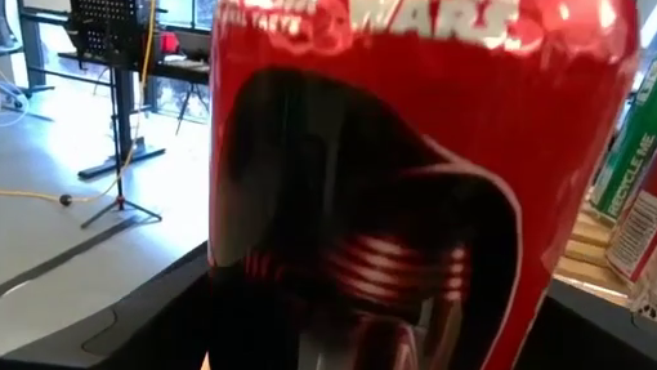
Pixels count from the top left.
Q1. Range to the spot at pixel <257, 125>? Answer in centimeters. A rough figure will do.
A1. 7 cm or so.

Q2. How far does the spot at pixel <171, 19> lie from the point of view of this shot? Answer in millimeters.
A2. That's 3521 mm.

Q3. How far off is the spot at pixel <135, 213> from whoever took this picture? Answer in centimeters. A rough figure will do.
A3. About 230 cm.

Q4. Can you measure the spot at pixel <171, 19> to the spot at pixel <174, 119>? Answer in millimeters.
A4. My estimate is 834 mm.

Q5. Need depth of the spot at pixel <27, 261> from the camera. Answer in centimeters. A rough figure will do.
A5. Looks like 175 cm.

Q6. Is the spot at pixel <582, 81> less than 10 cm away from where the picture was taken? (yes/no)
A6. yes

